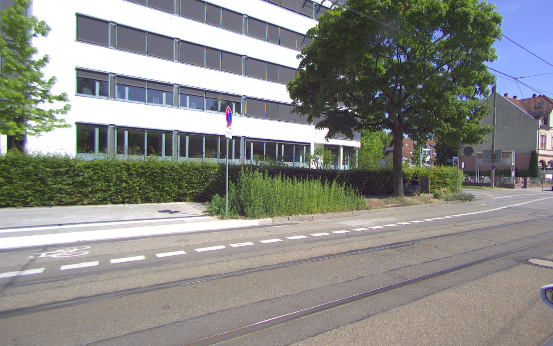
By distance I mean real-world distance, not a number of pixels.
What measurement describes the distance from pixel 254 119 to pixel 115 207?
14.9 metres

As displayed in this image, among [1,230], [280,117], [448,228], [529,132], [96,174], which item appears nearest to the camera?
[1,230]

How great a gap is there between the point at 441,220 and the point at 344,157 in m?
20.9

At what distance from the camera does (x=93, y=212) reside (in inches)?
338

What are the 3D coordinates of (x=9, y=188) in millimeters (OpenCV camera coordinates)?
(-9135, 424, 9611)

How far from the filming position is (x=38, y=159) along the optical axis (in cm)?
993

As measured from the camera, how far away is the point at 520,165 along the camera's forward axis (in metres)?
47.2

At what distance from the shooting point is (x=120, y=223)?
7.13 m

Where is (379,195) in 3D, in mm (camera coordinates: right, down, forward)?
(5954, 1131, 16786)

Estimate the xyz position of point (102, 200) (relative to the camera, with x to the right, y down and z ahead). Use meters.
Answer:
(-6.82, 0.96, 11.02)

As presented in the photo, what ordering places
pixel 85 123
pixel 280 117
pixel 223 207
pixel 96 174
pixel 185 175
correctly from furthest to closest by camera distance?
pixel 280 117, pixel 85 123, pixel 185 175, pixel 96 174, pixel 223 207

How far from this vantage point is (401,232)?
274 inches

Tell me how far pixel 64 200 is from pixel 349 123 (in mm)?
12999

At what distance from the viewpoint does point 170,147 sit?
19.8 meters

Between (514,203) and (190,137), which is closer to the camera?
(514,203)

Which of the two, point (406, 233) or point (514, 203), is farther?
point (514, 203)

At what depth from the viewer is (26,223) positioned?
6859 mm

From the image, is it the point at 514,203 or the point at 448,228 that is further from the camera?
the point at 514,203

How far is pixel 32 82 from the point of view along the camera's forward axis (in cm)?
1062

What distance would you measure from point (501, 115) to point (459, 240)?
56.8 m

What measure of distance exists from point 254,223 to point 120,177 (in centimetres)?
634

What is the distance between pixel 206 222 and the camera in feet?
26.4

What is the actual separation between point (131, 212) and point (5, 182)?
4752 millimetres
